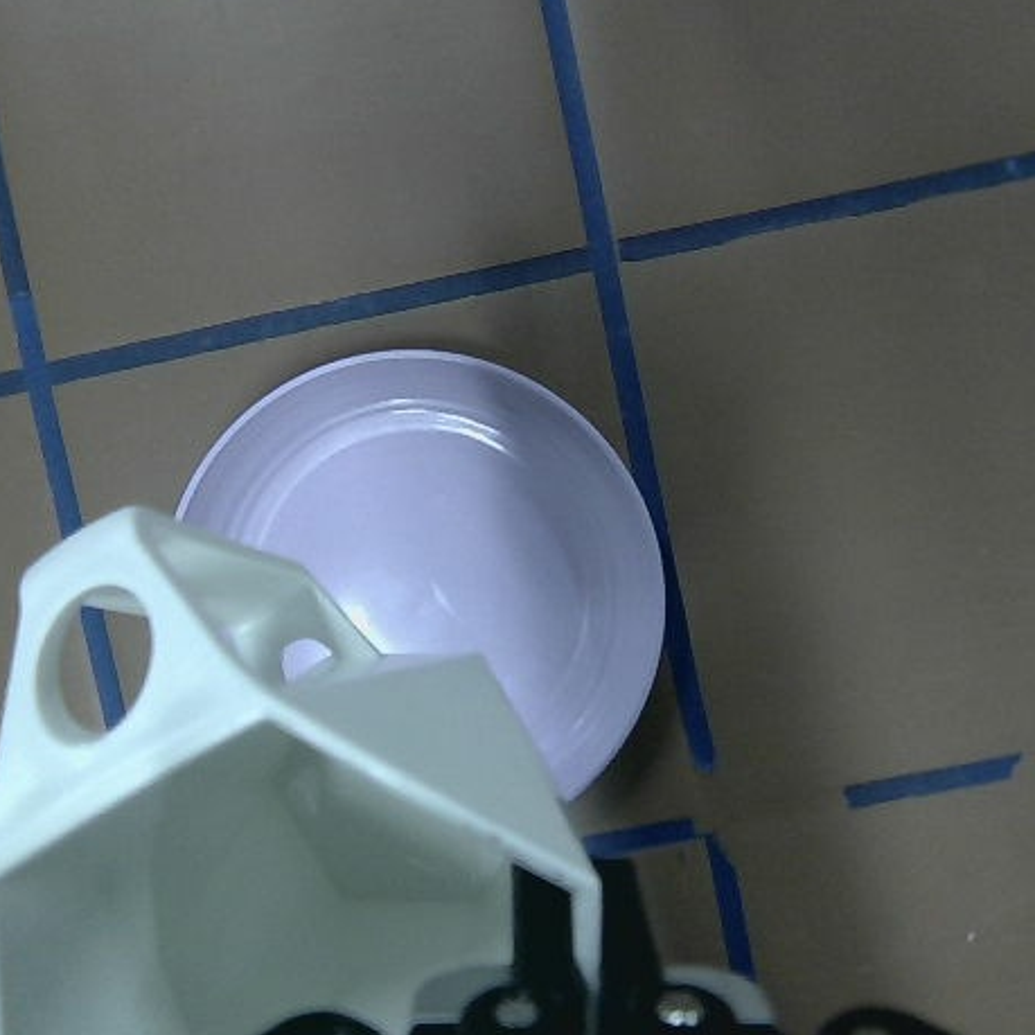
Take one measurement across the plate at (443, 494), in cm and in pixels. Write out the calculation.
Actual size ≈ 18.3 cm
Edges: (278, 390), (655, 666)
Size in the image = √((655 − 278)² + (666 − 390)²) = 467 px
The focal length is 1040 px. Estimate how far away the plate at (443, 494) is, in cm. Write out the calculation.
Depth = focal length × actual size ÷ size in the image = 1040 × 18.3 ÷ 467 = 40.8 cm
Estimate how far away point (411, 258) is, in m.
0.424
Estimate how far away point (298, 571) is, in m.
0.208
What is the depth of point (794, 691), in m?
0.435
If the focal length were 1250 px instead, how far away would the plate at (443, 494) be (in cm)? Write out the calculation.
Depth = focal length × actual size ÷ size in the image = 1250 × 18.3 ÷ 467 = 49.0 cm
